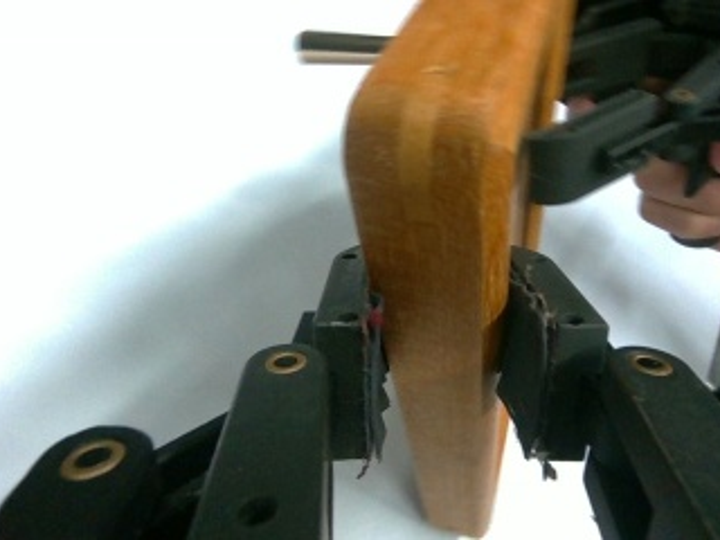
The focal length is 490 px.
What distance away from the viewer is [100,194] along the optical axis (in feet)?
0.73

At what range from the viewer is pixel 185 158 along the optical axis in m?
0.25

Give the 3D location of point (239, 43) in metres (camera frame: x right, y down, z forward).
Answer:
(-0.076, -0.144, 0.315)

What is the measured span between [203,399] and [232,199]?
0.330 ft

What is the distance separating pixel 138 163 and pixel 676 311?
1.055 feet

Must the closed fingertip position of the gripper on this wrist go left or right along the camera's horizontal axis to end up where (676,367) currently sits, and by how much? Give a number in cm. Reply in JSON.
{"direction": "right", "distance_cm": 2.8}

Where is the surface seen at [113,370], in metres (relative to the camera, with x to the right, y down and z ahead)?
(-0.089, 0.036, 0.183)

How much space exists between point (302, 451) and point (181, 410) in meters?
0.14

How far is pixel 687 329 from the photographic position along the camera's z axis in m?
0.29

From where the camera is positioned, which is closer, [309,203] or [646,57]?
[646,57]

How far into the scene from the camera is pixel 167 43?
293 mm

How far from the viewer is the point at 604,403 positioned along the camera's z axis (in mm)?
70

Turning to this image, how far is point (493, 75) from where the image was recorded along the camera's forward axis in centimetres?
7.9

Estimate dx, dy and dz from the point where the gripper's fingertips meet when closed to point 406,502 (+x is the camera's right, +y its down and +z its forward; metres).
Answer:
(0.000, 0.082, 0.074)

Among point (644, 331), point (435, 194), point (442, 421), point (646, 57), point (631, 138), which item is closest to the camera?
point (435, 194)

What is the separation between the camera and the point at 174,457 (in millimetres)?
65

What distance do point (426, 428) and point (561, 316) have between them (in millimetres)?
56

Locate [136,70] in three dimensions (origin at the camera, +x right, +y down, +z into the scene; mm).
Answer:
(-121, -108, 273)

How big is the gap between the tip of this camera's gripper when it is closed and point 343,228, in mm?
147

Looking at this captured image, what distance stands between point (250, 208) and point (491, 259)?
0.612 ft

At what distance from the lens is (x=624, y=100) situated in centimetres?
13.8

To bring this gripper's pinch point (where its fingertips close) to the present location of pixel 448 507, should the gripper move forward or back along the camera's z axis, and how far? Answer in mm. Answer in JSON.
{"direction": "forward", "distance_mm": 52}

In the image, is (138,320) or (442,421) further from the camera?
(138,320)

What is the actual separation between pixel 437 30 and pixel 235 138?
0.21m

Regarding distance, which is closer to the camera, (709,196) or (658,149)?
(658,149)

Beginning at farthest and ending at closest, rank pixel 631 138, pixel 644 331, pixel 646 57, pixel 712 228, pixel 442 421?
pixel 644 331 > pixel 712 228 > pixel 646 57 > pixel 631 138 > pixel 442 421

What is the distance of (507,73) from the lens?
0.265 ft
